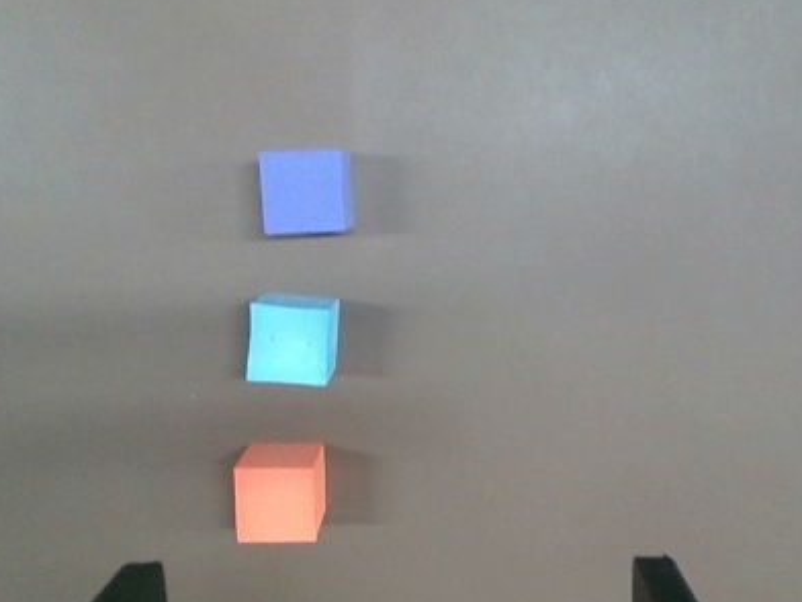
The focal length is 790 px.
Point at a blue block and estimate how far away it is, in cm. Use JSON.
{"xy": [291, 328], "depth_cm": 59.1}
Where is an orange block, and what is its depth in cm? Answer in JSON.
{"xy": [277, 476], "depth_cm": 60.8}
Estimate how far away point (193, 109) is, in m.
0.63
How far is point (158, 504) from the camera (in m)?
0.67
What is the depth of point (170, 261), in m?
0.64
